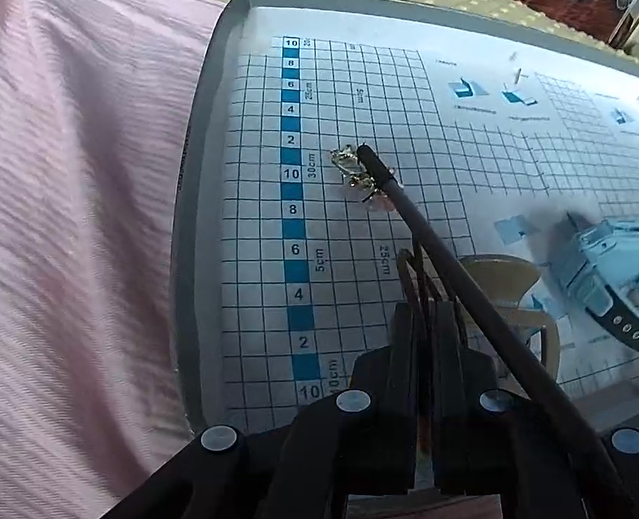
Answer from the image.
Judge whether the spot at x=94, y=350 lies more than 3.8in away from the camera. yep
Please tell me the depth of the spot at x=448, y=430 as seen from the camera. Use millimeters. Maybe 73mm.
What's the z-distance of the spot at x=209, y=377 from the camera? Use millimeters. It's about 138mm away.
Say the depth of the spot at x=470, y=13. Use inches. The camera is 9.2in from the spot at x=470, y=13.
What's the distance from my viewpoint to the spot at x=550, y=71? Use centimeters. About 26.0cm.
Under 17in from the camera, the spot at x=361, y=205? yep
